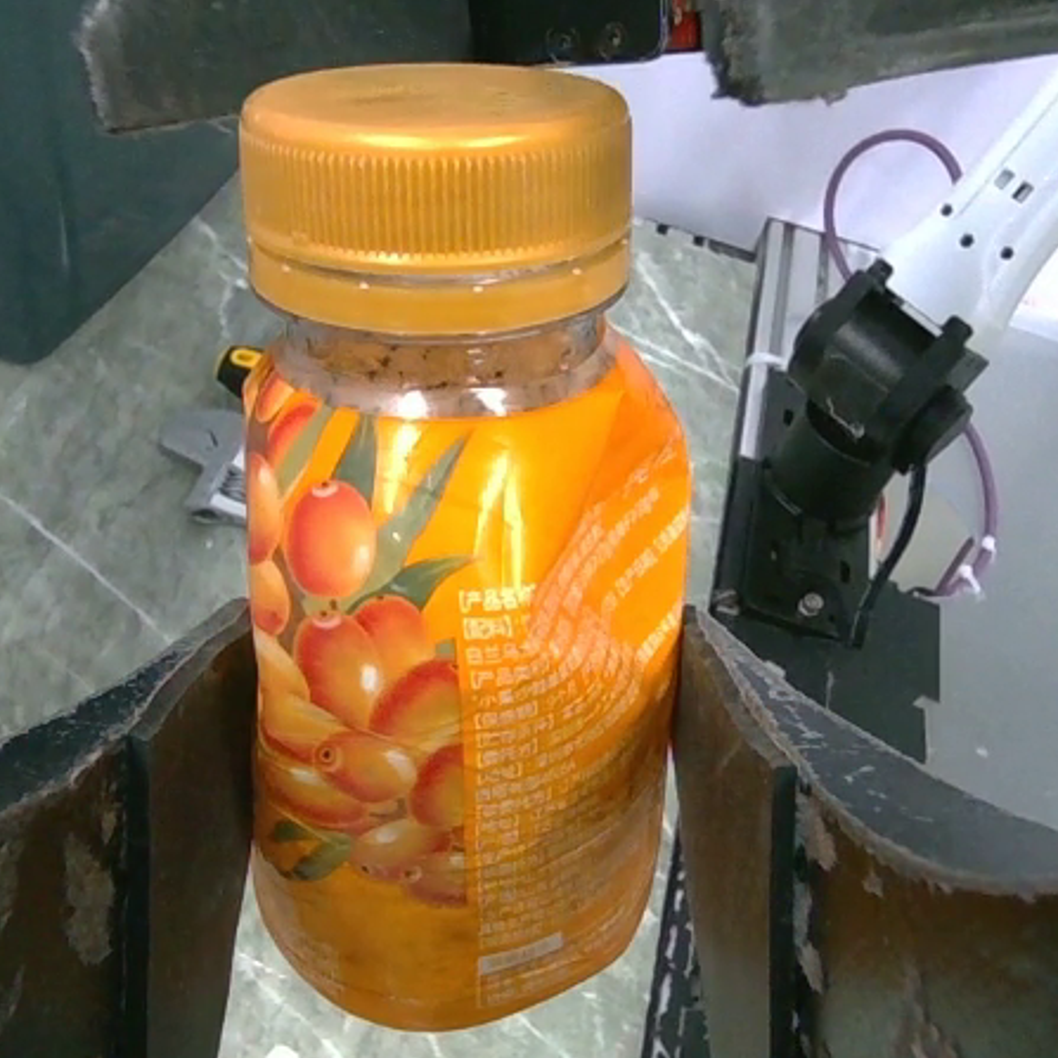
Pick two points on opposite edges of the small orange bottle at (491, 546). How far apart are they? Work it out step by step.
Physical size ≈ 5.0 cm
Edges: (249, 551), (685, 543)
Apparent size = √((685 − 249)² + (551 − 543)²) = 436 px
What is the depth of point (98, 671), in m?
0.45
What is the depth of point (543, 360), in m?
0.10
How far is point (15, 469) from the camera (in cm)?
50.6
